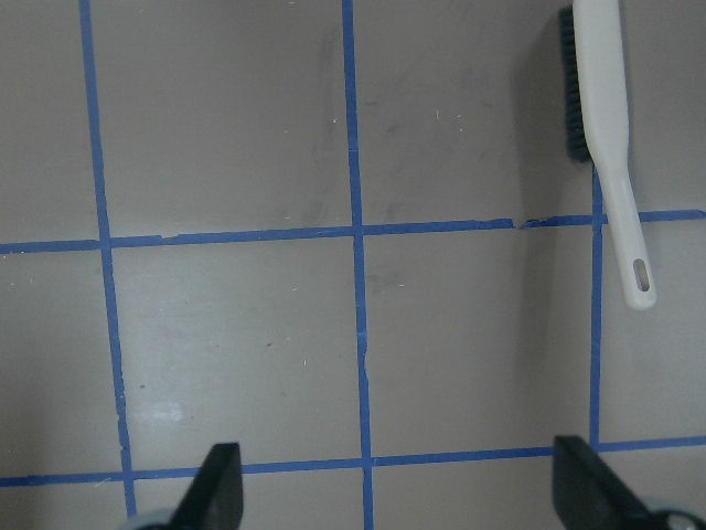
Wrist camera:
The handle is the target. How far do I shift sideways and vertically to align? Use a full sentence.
The end effector points straight at the handle after shifting 8.3 in right and 3.4 in up.

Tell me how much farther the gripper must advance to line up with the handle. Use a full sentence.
Depth-wise, along the approach, the handle lies in front of the fingers by 11.5 in.

